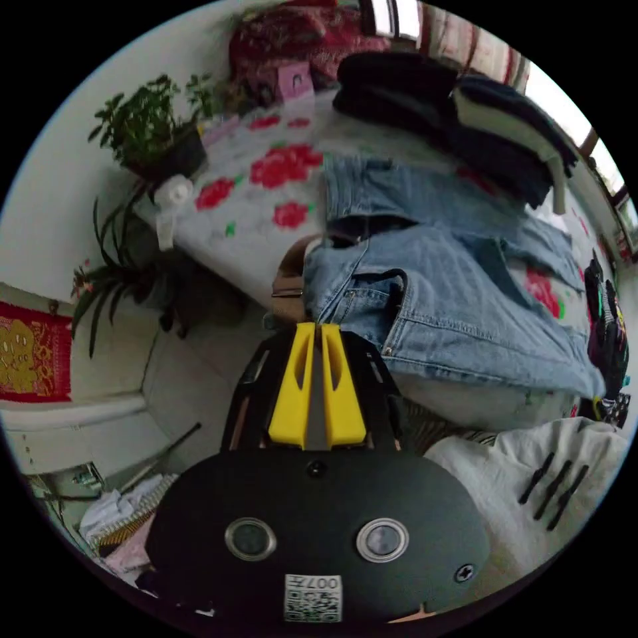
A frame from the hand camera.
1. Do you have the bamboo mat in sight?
no
2. Where in the image do you see the floral bedsheet, and how far from the camera (in mm)?
[266, 193], 321 millimetres
